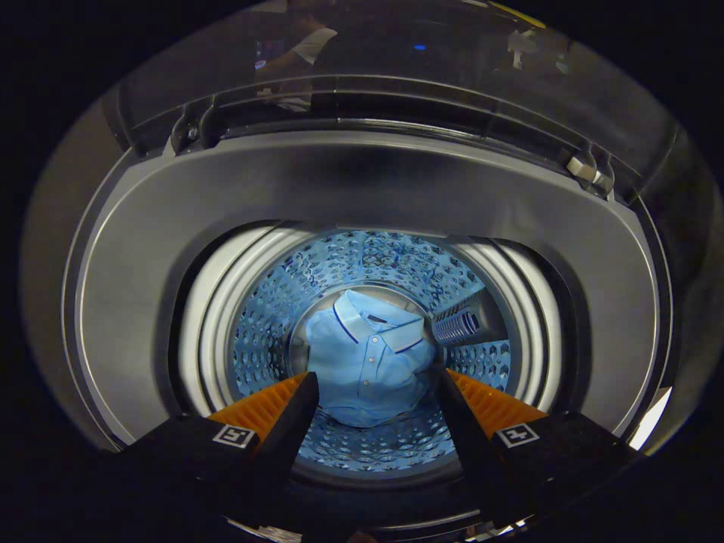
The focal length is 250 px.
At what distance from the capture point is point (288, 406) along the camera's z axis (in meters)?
0.104

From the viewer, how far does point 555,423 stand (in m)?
0.053

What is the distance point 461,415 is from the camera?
0.095 m

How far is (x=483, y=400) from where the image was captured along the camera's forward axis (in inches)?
3.86

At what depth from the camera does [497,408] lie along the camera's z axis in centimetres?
8.6

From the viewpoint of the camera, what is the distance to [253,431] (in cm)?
6.8

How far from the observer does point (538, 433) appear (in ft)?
0.169

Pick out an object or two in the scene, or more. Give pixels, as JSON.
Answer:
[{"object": "drum", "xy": [375, 265]}, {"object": "washing machine", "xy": [141, 302]}, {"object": "lid", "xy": [406, 52]}, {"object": "light blue polo shirt", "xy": [368, 361]}, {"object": "ribbed filter panel", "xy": [458, 323]}]

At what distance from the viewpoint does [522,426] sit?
6.0 centimetres
